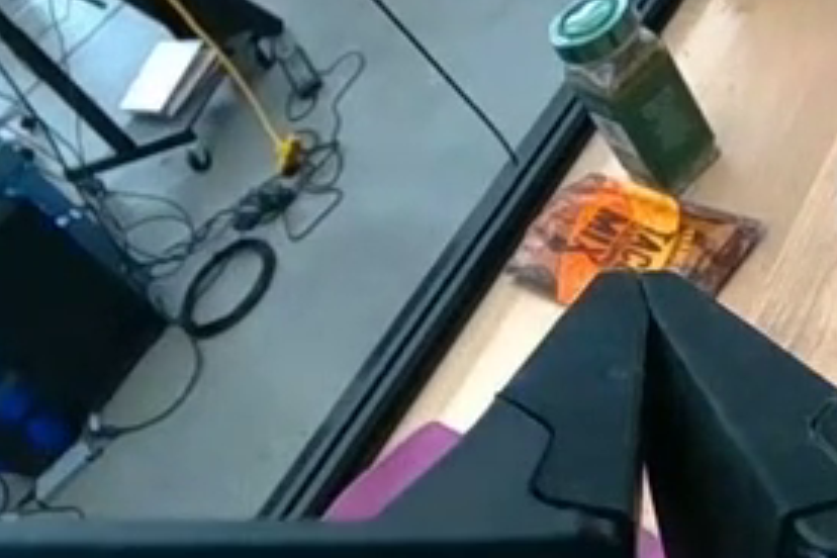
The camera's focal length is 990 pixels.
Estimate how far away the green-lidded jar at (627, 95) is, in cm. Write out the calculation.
Physical span ≈ 4.9 cm
Opposite edges: (593, 116), (677, 67)
Span in pixels = √((677 − 593)² + (116 − 67)²) = 97 px
Depth = focal length × physical span / span in pixels = 990 × 4.9 / 97 = 50.0 cm
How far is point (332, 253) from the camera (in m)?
2.39
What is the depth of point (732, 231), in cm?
48.0
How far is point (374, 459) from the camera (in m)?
0.50
